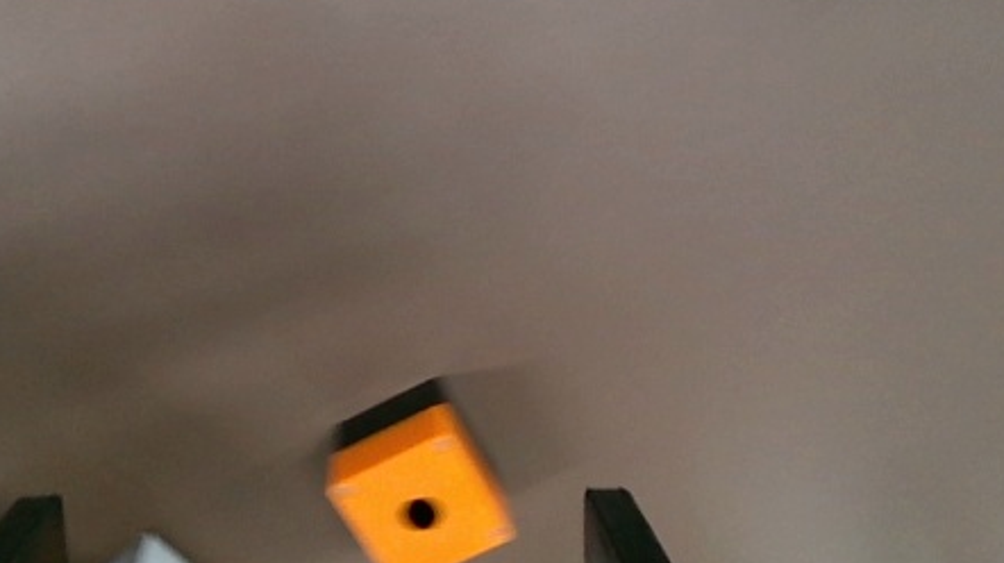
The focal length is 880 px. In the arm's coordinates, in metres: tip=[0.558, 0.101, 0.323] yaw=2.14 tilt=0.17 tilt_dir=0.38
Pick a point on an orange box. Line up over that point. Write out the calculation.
Orange box: pixel (416, 496)
Going straight down, the gripper lands at: (377, 124)
Error right in the picture ≈ 0.020 m
Error up in the picture ≈ -0.195 m
Picture right, in the arm's axes = (cos(yaw), sin(yaw)) = (cos(2.14), sin(2.14)) = (-0.539, 0.842)
Picture up, in the arm's axes = (-sin(yaw), cos(yaw)) = (-0.842, -0.539)
Move = error right × picture right + error up × picture up = 0.020 × (-0.539, 0.842) + (-0.195) × (-0.842, -0.539) = (0.153, 0.122) m
Goal = tip + move = (0.558, 0.101) + (0.153, 0.122) = (0.711, 0.223) m
Distance to move = √(0.153² + 0.122²) = 0.196 m
Lined up before the move (within 0.02 m)? 0.196 ≥ 0.02, so no
